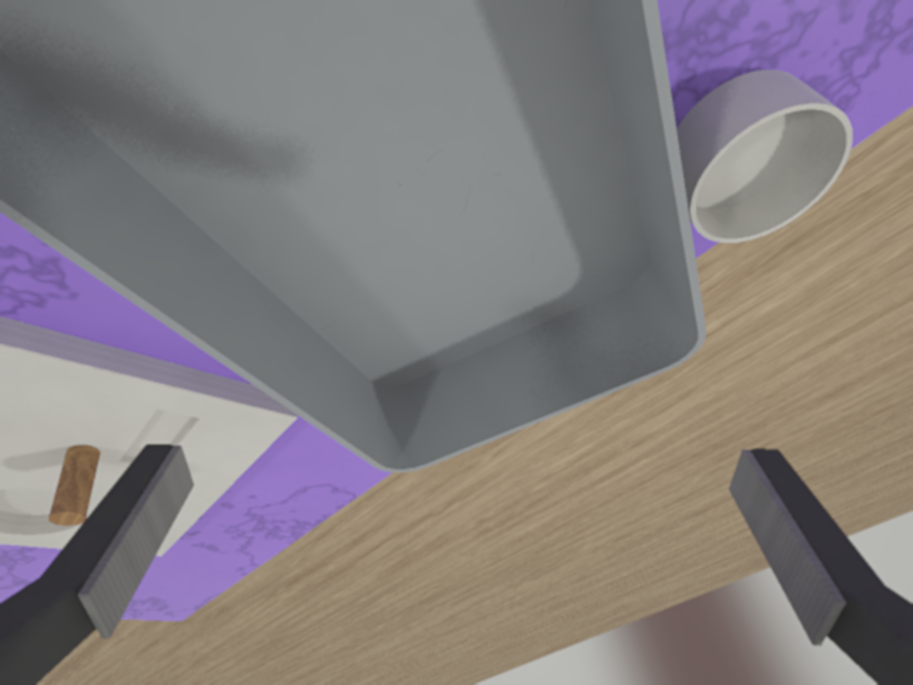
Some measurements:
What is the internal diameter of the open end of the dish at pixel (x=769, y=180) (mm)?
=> 48
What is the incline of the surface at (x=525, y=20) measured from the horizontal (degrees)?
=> 0
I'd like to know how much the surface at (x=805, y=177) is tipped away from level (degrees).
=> 88
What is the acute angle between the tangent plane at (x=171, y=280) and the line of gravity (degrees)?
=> 0
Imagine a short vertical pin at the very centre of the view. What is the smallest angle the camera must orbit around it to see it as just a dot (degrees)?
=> 51
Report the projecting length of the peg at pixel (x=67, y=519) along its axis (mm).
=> 30
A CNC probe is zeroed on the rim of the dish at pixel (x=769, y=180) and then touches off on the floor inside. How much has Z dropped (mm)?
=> 17
